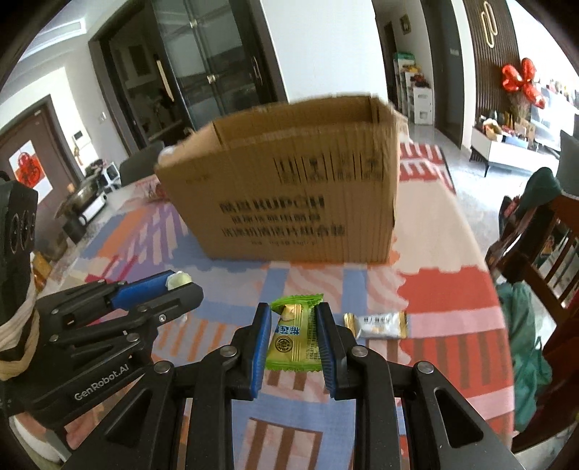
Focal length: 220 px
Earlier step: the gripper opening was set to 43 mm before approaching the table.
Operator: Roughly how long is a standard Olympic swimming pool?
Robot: 50 metres
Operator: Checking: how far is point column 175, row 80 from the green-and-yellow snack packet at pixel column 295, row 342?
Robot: About 1852 mm
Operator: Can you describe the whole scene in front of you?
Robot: I see a table with a colourful patterned cloth in an indoor room, with a large open cardboard box and small wrapped items on it. My black gripper reaches in from the front. Behind the table there are dark cabinets, a doorway and some shiny red balloons.
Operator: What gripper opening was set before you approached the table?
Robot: 43 mm
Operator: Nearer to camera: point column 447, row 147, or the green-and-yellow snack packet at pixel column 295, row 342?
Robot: The green-and-yellow snack packet at pixel column 295, row 342
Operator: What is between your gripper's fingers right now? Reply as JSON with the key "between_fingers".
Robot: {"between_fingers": "green and yellow wrapped packet"}
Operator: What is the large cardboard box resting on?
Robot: The cardboard box is on the table covered with a patterned cloth.
